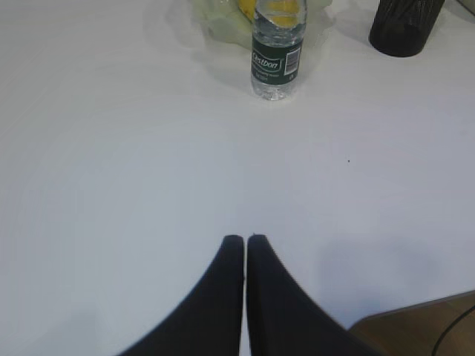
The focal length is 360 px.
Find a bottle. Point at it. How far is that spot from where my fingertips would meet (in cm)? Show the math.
Where the fingertips would meet: at (244, 262), depth: about 12.0 cm
Bottle: at (276, 52), depth: about 41.5 cm
Forward = object depth - fingertip depth = 41.5 - 12.0 = 29.5 cm
Right of the fingertips: about 4.1 cm
Down from the fingertips: about -16.1 cm
Straight-line distance = sqrt(forward^2 + right^2 + down^2) = sqrt(29.5^2 + 4.1^2 + (-16.1)^2) = 33.9 cm
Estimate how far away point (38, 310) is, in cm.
32.2
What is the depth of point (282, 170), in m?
0.411
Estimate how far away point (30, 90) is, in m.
0.490
